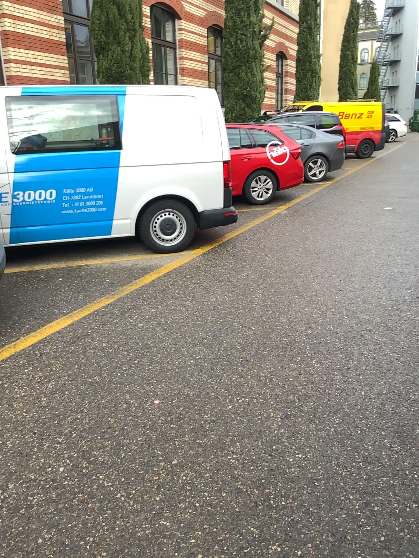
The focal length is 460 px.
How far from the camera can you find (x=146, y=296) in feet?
13.8

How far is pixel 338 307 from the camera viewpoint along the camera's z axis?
3.89 meters

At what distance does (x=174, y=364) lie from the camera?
3047 mm

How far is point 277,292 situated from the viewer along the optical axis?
168 inches

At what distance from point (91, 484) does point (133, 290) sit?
246 centimetres

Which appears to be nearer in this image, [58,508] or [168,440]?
[58,508]

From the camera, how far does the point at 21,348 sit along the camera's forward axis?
3285 millimetres

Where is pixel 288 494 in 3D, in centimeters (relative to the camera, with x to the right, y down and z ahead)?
(34, 94, 197)

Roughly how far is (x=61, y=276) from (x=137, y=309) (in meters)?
1.25

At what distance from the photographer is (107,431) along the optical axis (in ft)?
7.85

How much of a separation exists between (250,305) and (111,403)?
1692 millimetres

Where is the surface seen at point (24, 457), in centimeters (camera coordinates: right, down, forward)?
(-88, 89, 223)

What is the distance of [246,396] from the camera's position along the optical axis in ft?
8.79

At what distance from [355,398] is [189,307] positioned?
1.70 metres

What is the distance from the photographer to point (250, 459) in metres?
2.18

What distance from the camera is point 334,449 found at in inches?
88.3

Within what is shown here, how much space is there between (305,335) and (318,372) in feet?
1.72

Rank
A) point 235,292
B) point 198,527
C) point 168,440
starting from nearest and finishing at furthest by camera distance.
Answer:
point 198,527
point 168,440
point 235,292

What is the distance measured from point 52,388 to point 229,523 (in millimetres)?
1431

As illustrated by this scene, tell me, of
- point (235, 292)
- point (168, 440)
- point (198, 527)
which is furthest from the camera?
point (235, 292)

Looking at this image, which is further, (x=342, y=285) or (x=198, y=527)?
(x=342, y=285)

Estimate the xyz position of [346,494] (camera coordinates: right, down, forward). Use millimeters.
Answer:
(588, 943, 1973)

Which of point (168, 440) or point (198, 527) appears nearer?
point (198, 527)
